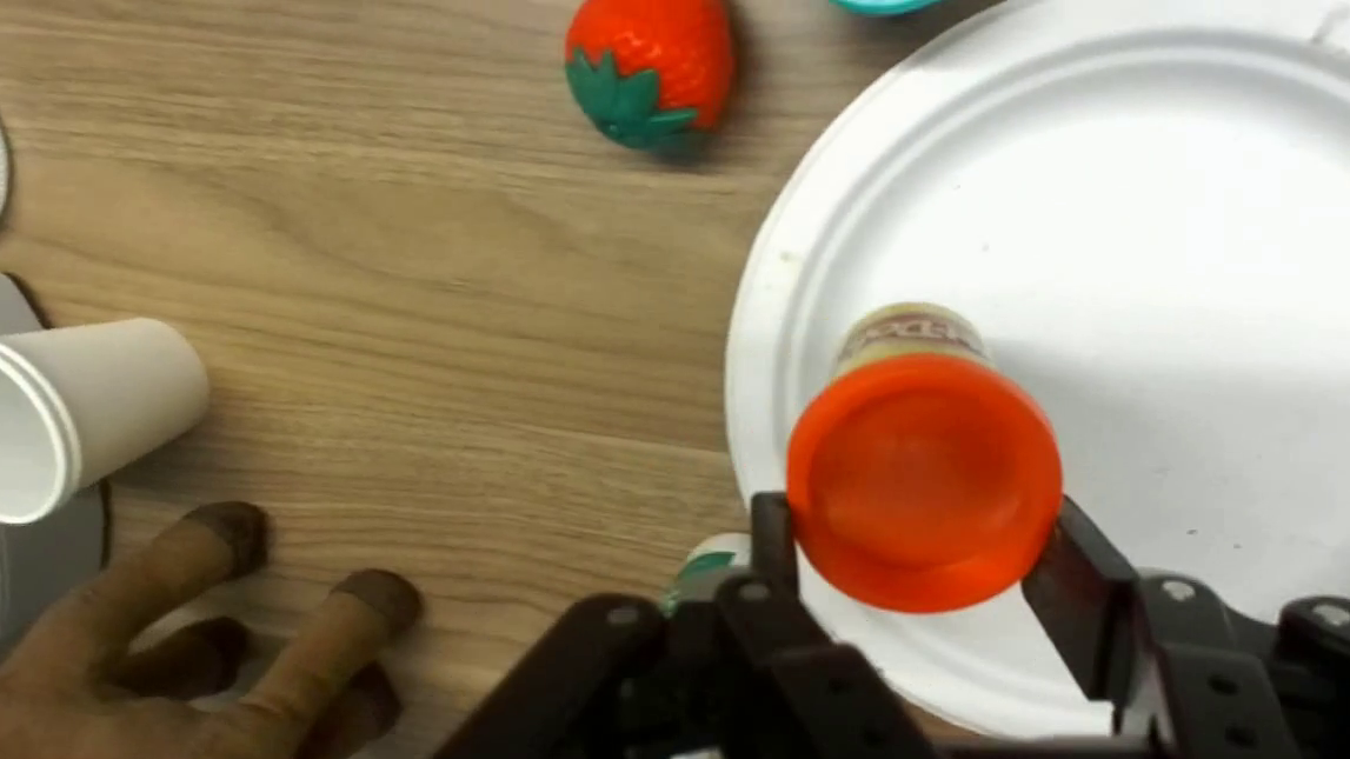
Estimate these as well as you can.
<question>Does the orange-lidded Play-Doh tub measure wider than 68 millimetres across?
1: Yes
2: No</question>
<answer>2</answer>
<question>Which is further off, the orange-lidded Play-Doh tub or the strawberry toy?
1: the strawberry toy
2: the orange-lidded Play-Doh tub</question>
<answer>1</answer>
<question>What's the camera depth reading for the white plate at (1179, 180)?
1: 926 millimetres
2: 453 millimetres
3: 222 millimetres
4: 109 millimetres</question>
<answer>3</answer>
